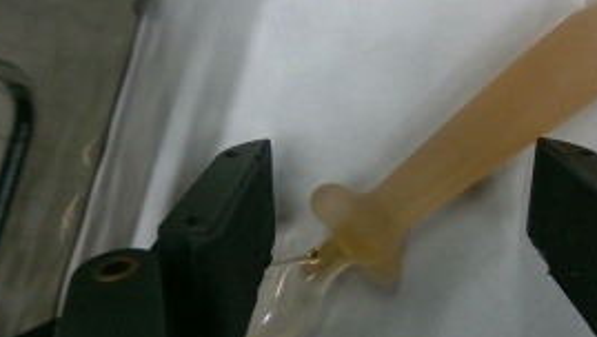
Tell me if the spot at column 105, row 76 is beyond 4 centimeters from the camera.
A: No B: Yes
B
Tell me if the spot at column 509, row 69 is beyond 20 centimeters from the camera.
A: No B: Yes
A
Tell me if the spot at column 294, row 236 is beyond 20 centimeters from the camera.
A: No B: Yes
A
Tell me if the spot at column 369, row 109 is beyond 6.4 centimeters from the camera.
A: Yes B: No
A
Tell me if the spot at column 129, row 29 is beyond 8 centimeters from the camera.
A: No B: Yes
B
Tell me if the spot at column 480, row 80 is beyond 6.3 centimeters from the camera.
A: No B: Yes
B
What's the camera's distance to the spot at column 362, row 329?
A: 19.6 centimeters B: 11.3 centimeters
B
